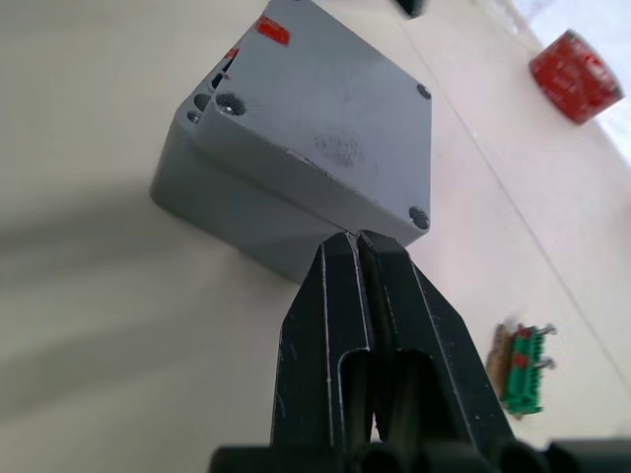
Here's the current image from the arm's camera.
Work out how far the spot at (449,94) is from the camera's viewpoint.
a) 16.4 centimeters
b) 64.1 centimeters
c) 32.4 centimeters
c

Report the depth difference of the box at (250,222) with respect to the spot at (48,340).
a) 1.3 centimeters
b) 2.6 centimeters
b

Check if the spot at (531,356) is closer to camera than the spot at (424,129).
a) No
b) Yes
a

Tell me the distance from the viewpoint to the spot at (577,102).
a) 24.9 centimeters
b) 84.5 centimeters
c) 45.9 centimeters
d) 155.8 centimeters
c

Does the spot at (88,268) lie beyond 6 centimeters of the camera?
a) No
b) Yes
b

